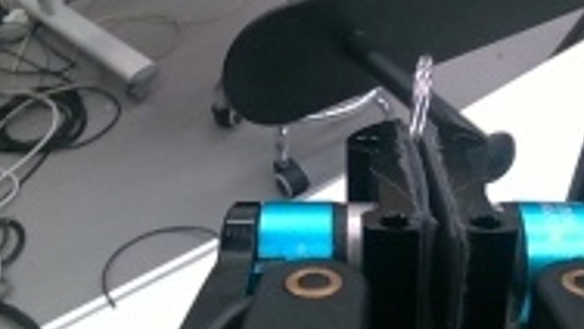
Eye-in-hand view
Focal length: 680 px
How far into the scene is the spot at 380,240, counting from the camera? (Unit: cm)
The depth is 8 cm.

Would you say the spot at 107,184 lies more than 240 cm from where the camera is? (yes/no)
no

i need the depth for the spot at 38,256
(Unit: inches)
47 in, roughly.

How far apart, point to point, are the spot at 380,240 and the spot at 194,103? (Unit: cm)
Close to 139 cm.

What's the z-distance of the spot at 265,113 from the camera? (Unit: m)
I'd say 0.13 m.

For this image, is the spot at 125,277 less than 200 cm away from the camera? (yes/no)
yes

